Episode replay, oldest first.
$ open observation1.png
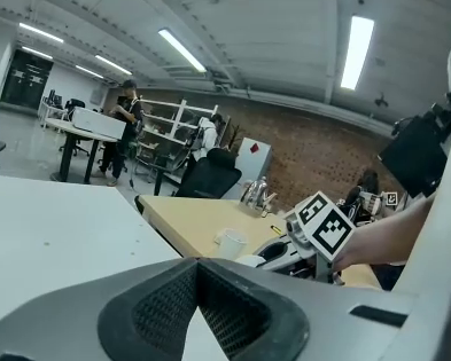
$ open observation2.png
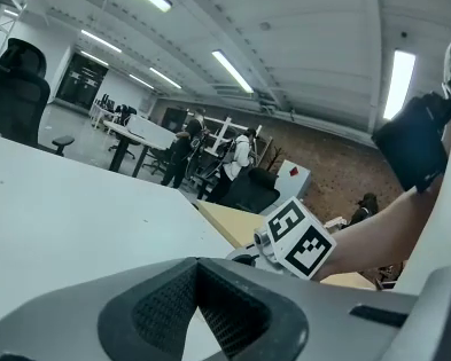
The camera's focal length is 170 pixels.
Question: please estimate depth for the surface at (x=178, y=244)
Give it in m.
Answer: 0.38 meters

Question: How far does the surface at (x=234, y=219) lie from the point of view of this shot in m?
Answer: 0.84 meters

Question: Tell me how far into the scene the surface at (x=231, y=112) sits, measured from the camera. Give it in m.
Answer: 5.04 meters

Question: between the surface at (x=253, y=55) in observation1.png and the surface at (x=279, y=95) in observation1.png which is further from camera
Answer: the surface at (x=279, y=95) in observation1.png

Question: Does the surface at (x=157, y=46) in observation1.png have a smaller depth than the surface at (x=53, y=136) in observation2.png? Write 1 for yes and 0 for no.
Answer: 0

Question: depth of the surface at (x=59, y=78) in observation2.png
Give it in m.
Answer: 3.57 meters

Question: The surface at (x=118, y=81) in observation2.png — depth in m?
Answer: 4.35 meters

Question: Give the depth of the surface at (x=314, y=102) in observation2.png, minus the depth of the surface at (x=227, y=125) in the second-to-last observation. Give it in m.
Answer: -0.69 meters

